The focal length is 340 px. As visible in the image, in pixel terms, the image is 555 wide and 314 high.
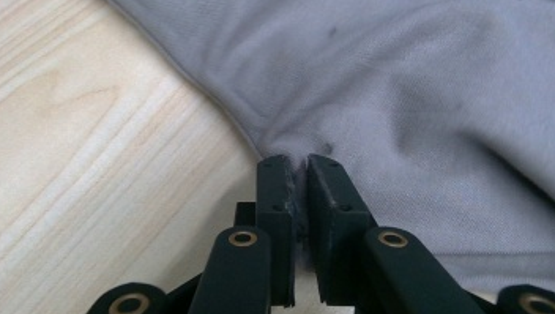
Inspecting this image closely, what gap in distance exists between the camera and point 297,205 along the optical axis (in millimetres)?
94

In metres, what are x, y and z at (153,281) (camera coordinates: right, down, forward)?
(-0.038, 0.038, 0.103)

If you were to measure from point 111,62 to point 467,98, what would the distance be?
12.4cm

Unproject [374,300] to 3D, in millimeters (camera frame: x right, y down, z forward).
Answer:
(19, 29, 69)

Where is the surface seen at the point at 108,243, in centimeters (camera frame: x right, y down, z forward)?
(-5.3, 2.7, 10.5)

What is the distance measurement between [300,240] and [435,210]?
0.039m

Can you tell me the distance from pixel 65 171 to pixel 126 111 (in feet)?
0.093

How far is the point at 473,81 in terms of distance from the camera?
11.5 cm

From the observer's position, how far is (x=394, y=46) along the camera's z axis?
123 millimetres

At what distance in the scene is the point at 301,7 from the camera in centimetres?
13.1

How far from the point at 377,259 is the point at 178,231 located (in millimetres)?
67

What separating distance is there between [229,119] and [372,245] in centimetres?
6.1

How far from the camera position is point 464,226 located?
95 millimetres

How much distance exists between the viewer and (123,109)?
0.394 ft

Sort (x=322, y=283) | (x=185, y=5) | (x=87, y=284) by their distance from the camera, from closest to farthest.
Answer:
(x=322, y=283)
(x=87, y=284)
(x=185, y=5)

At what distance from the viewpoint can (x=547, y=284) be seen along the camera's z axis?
91mm

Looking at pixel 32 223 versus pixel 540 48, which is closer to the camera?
pixel 32 223

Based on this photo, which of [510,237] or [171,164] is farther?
[171,164]

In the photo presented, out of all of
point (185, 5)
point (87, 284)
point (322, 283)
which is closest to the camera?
point (322, 283)

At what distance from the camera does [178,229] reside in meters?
0.109

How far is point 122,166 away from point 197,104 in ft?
0.110

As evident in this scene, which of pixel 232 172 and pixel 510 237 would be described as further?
pixel 232 172

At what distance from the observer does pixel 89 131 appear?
116mm
